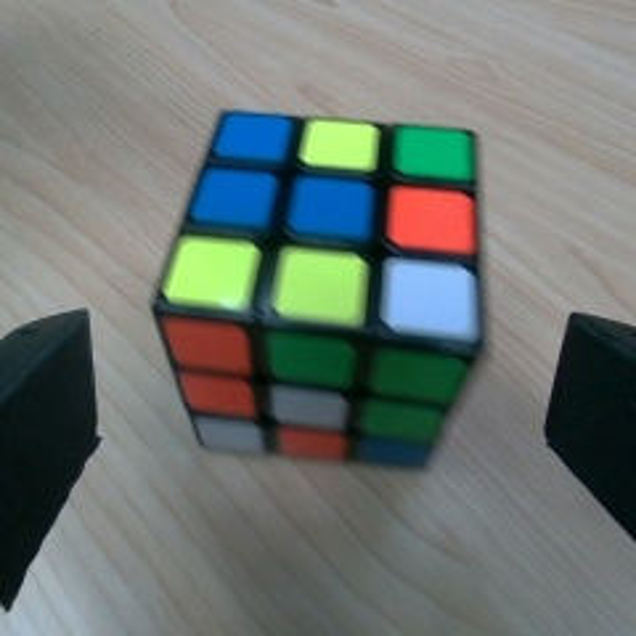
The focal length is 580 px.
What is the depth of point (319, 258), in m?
0.100
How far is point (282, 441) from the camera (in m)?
0.130
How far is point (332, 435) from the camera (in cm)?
12.3
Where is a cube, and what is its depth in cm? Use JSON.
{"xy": [316, 308], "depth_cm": 9.4}
